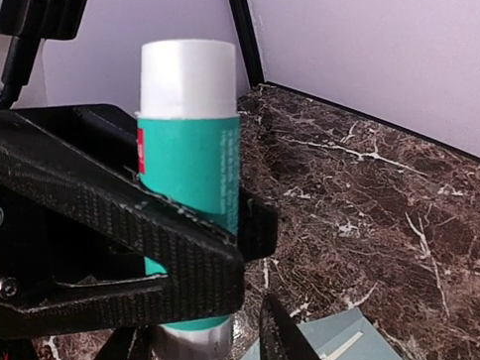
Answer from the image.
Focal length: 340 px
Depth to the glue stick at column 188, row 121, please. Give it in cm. Its depth is about 6.9 cm.
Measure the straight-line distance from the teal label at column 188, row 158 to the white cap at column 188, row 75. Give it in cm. Just about 1.7 cm.
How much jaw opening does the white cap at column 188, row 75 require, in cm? 2.1 cm wide.
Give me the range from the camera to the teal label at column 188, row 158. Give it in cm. Roughly 6.9 cm.
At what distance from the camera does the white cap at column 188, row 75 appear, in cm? I'd estimate 6.9 cm.
